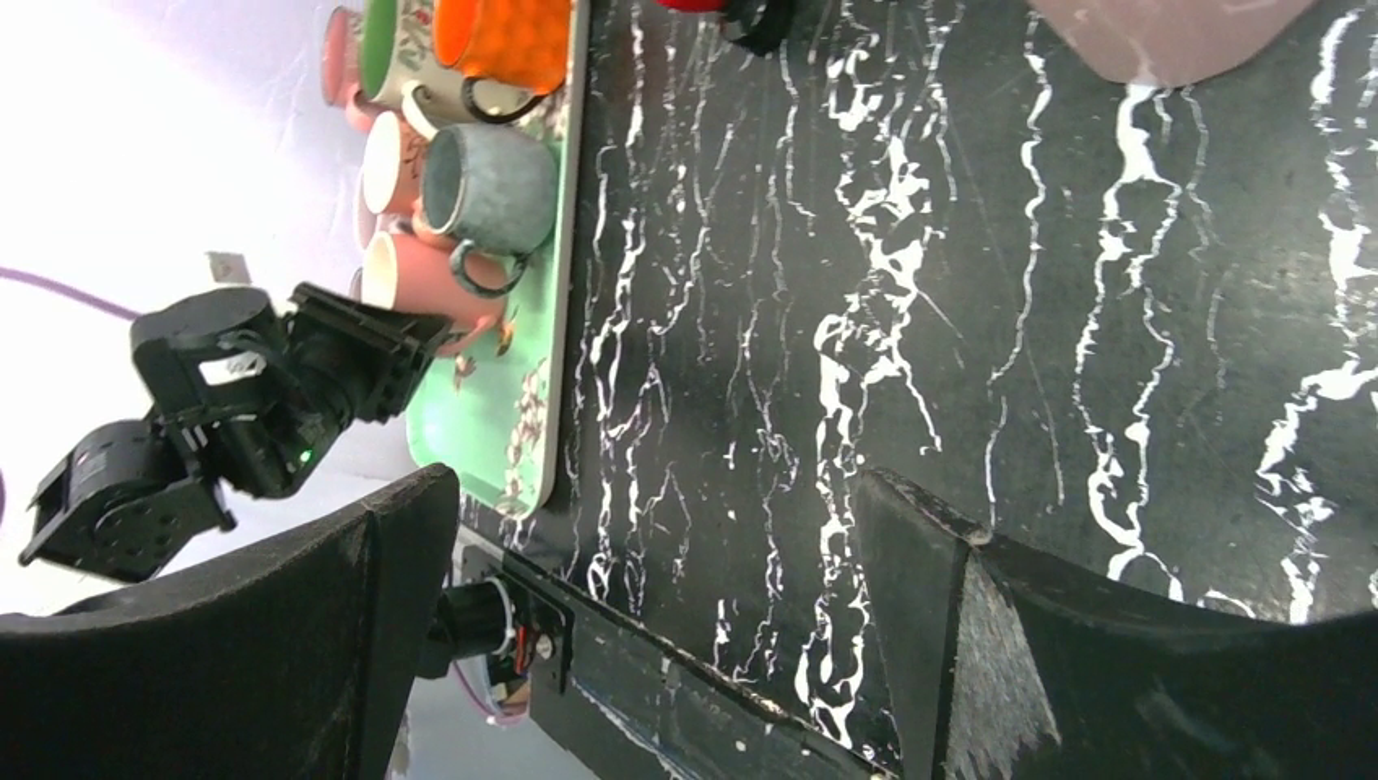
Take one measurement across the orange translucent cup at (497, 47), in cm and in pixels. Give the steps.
Physical size ≈ 10.1 cm
Edge pixels: (434, 47), (567, 47)
Size in the image = 567 - 434 = 133 px
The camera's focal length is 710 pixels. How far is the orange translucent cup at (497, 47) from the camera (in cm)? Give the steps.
Depth = focal length × physical size / size in the image = 710 × 10.1 / 133 = 53.9 cm
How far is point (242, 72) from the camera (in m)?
0.696
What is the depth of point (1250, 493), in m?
0.228
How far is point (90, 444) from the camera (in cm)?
39.1
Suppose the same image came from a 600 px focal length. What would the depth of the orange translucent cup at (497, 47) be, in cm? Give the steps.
Depth = focal length × physical size / size in the image = 600 × 10.1 / 133 = 45.6 cm
